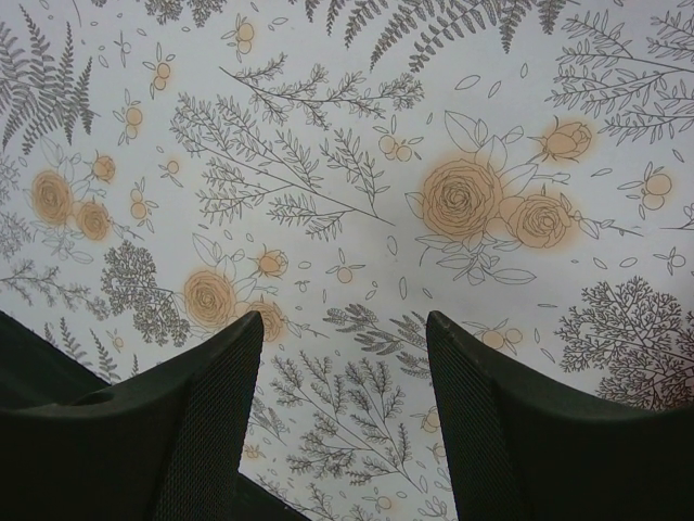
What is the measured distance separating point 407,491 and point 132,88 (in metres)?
0.308

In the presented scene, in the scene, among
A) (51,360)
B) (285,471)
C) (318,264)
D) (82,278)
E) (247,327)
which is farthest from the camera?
(51,360)

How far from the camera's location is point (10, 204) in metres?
0.324

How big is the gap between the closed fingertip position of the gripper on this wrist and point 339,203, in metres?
0.107

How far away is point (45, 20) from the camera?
0.283 meters

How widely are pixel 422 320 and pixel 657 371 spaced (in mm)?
117

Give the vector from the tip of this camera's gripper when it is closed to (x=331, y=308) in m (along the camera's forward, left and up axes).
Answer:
(0.106, 0.008, -0.007)

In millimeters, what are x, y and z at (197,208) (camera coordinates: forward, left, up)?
(272, 96, 36)

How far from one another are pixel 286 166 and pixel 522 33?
0.452 ft

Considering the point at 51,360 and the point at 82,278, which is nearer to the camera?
the point at 82,278

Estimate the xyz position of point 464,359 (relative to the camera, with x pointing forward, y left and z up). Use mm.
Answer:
(100, -27, -22)

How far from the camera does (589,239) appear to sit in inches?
8.10

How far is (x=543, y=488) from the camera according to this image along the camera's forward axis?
0.062 m

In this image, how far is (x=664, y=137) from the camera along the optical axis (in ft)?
0.620

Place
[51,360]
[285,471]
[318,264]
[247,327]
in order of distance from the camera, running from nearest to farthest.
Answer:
[247,327]
[318,264]
[285,471]
[51,360]

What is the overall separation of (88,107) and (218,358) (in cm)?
26.8

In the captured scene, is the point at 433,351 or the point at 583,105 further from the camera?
the point at 583,105

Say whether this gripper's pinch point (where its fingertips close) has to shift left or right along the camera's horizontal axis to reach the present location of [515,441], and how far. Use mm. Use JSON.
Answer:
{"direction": "right", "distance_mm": 29}

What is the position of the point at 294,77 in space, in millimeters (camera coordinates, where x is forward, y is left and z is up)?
(237, 30, 105)

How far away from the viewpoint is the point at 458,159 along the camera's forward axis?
0.218 metres

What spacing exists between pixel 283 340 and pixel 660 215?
0.695ft

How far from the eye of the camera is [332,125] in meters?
0.235

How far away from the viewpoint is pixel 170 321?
0.296 m

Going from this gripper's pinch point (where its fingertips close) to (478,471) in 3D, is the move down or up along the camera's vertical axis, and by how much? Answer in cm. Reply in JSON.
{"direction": "down", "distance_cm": 2.5}

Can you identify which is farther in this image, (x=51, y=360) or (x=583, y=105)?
(x=51, y=360)

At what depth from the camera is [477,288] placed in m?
0.227

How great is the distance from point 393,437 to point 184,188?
20.4cm
